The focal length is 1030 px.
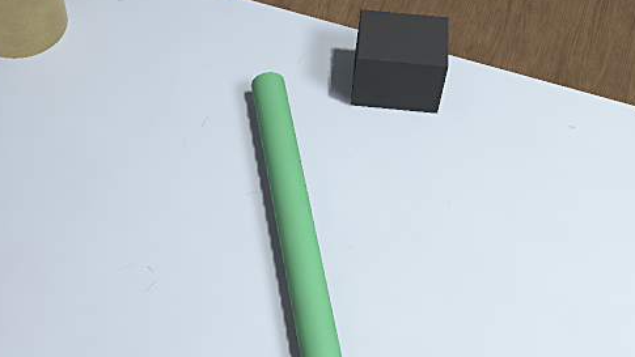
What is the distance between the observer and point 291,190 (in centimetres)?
69.0

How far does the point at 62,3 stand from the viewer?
2.550 ft

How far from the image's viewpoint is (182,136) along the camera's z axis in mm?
743

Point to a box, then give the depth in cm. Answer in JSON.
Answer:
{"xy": [401, 60], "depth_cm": 72.4}

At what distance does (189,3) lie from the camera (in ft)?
2.691

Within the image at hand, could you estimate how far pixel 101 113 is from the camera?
75.1cm
